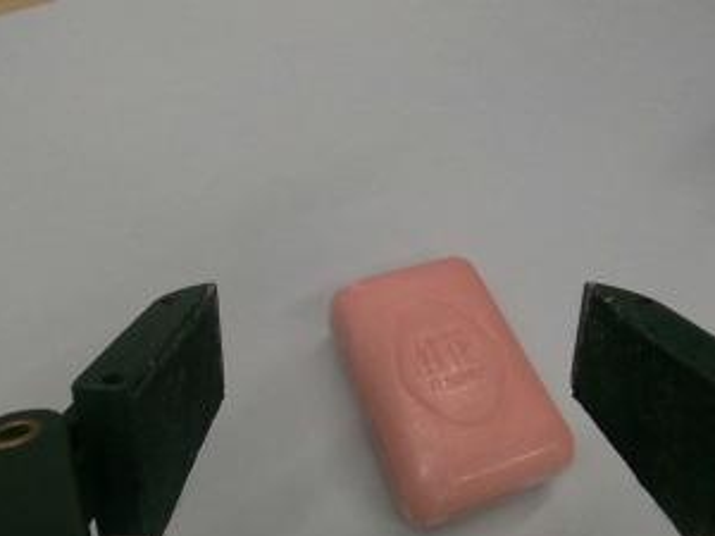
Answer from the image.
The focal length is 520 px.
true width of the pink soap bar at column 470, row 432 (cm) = 5.2
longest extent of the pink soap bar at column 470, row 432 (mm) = 74
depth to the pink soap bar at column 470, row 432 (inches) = 5.8
